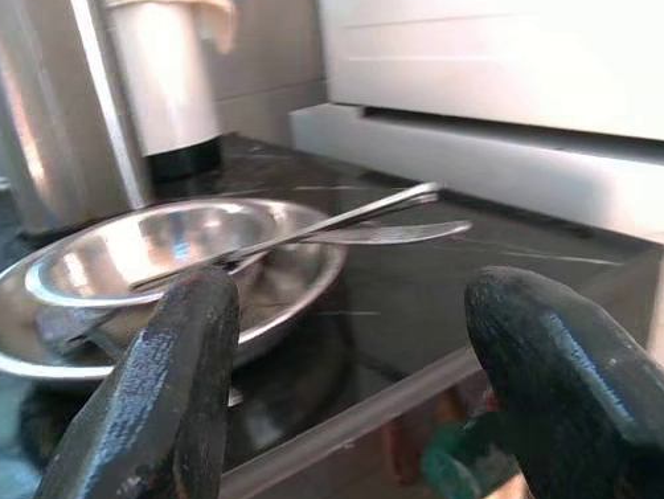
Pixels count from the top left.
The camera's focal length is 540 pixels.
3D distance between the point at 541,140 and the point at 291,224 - 0.244 m
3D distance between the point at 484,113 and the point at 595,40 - 0.104 m
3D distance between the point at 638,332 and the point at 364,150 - 0.345 m
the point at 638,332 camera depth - 0.329 m
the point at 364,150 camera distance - 0.595 m
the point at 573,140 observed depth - 0.405 m
